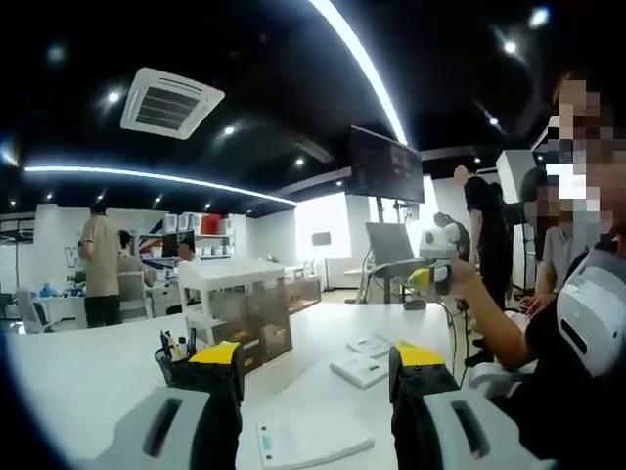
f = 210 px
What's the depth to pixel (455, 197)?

3.85 m

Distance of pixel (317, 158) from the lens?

3.81 m

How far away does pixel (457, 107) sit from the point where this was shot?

1.94 m

